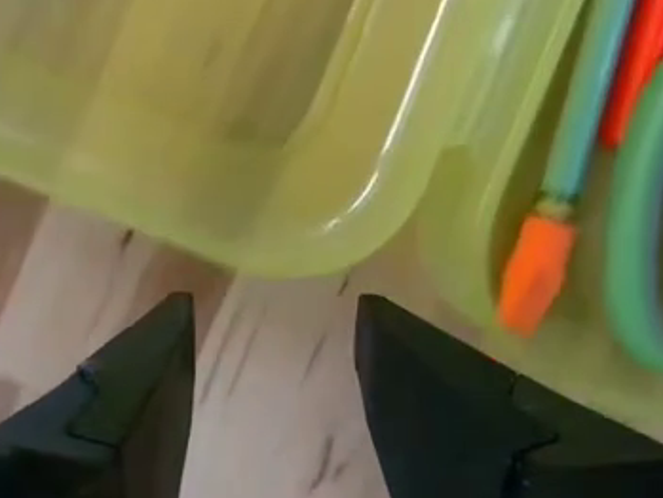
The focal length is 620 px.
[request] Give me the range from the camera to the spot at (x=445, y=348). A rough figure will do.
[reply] around 3 in
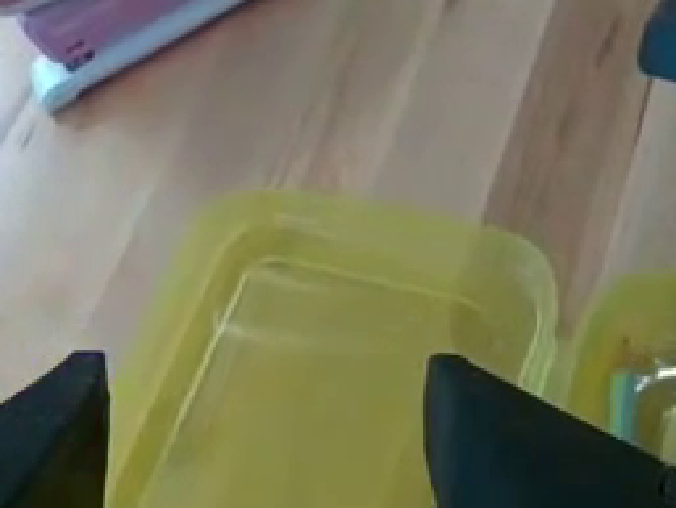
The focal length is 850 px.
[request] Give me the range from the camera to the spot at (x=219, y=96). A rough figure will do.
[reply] around 15 in
